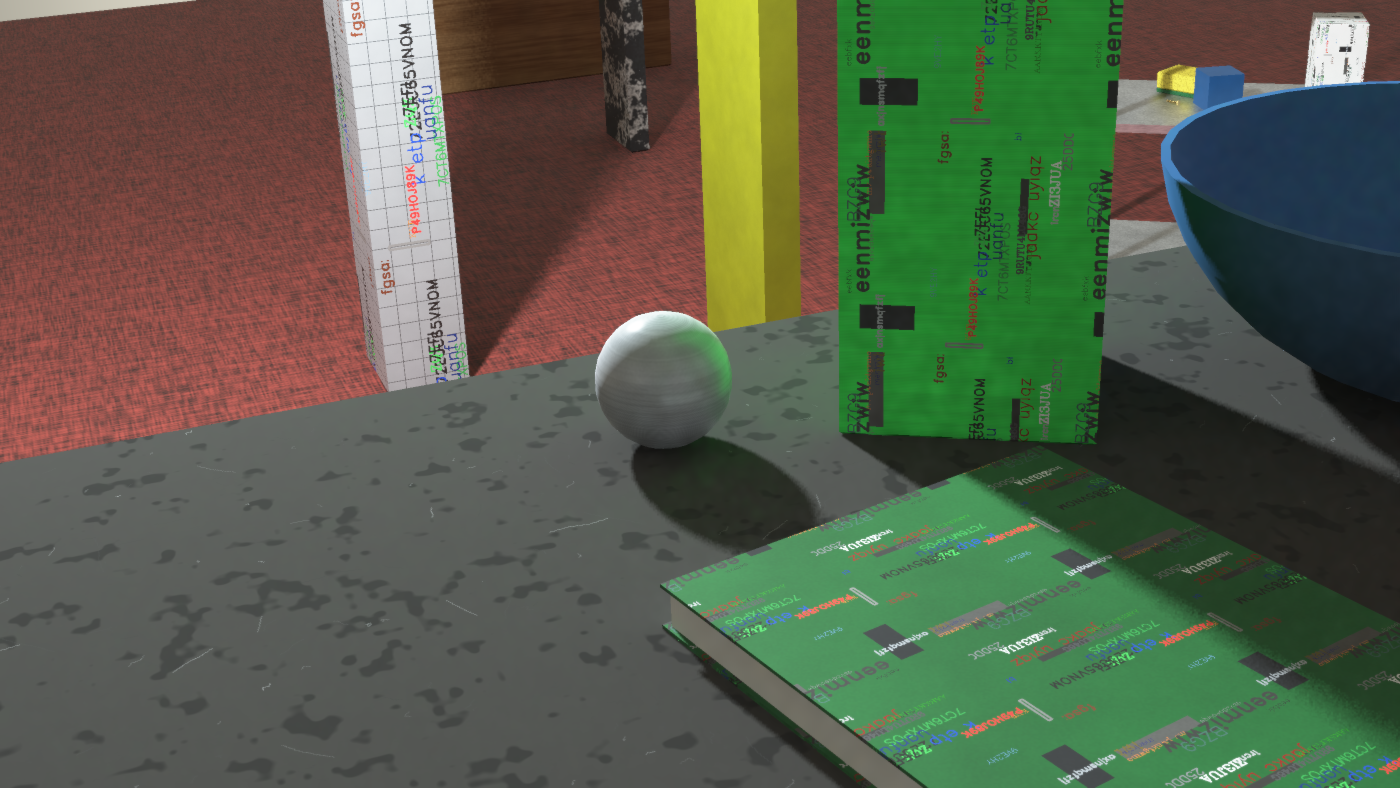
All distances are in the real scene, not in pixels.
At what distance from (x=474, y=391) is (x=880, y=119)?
0.531 feet

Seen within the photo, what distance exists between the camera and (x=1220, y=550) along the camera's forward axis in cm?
42.8

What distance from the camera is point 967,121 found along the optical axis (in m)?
0.478

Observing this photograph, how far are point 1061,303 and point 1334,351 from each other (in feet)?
0.257

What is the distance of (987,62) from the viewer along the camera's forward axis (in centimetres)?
47.0

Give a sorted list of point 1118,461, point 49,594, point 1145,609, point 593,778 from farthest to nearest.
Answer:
1. point 1118,461
2. point 49,594
3. point 1145,609
4. point 593,778

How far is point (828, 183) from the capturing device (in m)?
3.038

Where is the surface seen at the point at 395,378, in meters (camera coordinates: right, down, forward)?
(-0.391, -0.020, 2.280)

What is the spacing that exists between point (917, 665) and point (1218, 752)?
6.6cm

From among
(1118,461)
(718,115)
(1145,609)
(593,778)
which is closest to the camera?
(593,778)

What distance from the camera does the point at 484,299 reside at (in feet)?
8.511

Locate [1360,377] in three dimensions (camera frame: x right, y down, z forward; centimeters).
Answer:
(18.8, -0.5, 50.5)

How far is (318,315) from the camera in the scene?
2.560 meters

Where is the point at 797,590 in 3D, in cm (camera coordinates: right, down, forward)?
(2.3, 4.6, 41.9)

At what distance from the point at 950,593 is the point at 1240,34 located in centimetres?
376.3

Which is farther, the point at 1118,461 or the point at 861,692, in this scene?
the point at 1118,461

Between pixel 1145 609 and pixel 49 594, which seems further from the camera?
pixel 49 594

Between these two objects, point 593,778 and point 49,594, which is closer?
point 593,778

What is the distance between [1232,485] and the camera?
1.592 ft

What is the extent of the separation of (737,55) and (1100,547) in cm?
154.5

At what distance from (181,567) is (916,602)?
0.193 m

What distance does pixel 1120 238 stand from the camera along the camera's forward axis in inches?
106.19

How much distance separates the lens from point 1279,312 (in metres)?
0.502
